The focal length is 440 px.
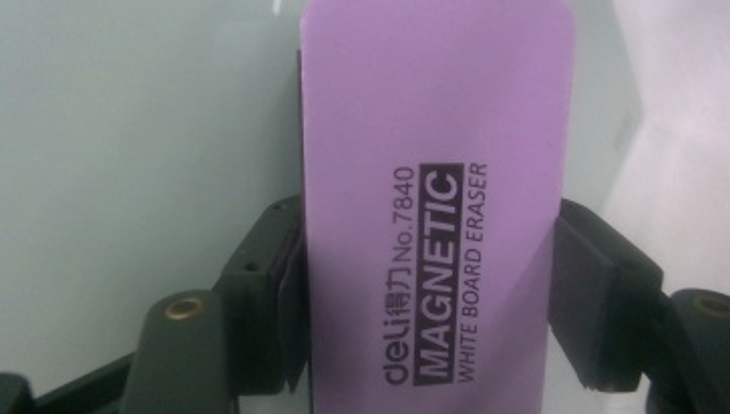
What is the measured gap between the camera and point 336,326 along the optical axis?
7.8 centimetres

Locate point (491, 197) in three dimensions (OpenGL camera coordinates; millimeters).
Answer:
(23, 2, -78)

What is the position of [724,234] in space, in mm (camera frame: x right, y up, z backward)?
(161, -12, -188)

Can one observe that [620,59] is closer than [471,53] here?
No

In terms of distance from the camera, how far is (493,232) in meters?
0.078

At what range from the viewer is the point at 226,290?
69mm

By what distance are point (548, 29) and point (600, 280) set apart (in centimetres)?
4.5

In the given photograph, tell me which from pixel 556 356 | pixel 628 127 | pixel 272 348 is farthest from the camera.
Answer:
pixel 628 127

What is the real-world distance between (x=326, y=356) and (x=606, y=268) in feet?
0.161

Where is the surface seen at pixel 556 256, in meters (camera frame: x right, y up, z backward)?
(0.035, -0.009, -0.078)

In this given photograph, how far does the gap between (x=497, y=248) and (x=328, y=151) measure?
35 millimetres

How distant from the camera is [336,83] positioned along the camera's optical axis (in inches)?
3.00

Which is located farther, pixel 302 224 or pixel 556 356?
pixel 556 356

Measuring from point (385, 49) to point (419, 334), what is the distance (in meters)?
0.051

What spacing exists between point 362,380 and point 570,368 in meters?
0.142

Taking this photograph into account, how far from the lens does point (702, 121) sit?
0.214m

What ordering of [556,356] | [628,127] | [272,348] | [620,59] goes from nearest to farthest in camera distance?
[272,348] → [556,356] → [628,127] → [620,59]

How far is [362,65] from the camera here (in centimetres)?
7.6

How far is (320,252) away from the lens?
0.078m

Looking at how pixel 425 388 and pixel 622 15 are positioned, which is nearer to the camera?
pixel 425 388

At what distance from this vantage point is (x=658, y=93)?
228 millimetres

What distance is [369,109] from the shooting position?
76 millimetres
